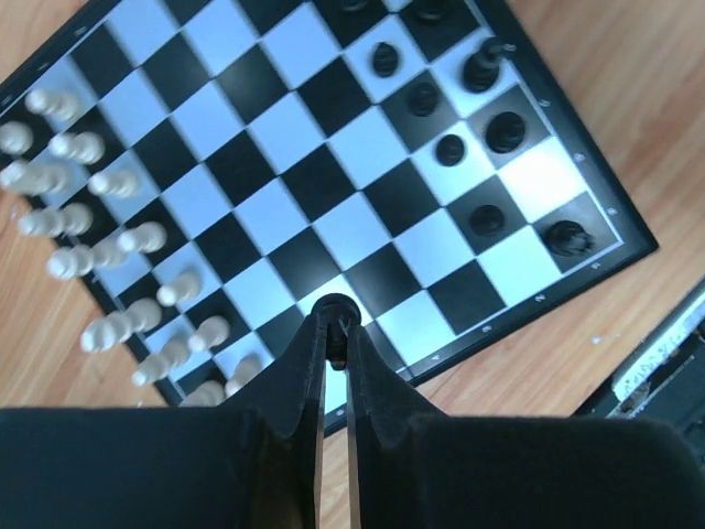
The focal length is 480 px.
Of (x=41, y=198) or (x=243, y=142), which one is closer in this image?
(x=243, y=142)

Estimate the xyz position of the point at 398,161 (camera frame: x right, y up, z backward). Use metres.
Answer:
(0.023, 0.053, -0.248)

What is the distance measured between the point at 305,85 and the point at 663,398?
0.260m

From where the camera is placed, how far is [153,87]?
0.852 feet

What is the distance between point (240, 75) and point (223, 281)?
0.113m

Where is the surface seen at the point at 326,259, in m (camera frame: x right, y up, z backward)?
(-0.014, 0.003, -0.262)

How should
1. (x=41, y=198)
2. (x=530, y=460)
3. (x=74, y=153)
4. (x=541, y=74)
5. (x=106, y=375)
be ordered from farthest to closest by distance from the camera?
1. (x=106, y=375)
2. (x=41, y=198)
3. (x=74, y=153)
4. (x=541, y=74)
5. (x=530, y=460)

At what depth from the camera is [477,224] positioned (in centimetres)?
24.7

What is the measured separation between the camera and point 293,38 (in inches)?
9.65

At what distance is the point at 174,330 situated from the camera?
28.2cm

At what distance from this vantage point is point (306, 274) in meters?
0.265

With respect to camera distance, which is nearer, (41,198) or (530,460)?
(530,460)

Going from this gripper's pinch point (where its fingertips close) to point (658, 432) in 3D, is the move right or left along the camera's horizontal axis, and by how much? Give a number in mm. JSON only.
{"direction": "right", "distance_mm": 26}

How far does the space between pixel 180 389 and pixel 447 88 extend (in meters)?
0.230

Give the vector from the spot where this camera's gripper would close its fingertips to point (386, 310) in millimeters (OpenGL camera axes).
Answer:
(23, -5, -113)

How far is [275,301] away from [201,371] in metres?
0.067

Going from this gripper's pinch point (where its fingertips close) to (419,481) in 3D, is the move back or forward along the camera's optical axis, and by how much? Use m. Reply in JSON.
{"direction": "back", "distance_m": 0.117}

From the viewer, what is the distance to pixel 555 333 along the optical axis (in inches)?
10.55

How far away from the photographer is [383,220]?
25.4 cm

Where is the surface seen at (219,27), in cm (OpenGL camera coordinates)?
(-7.0, 12.6, -25.0)

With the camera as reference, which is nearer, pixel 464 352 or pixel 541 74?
pixel 541 74

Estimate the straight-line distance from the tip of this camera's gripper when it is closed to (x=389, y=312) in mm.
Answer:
116

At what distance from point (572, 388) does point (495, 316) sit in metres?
0.067

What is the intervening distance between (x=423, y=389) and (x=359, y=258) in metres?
0.090

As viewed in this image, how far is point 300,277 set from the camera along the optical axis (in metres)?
0.266

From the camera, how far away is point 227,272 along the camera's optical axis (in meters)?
0.271

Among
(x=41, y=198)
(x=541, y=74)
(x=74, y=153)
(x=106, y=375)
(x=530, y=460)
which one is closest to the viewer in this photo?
(x=530, y=460)
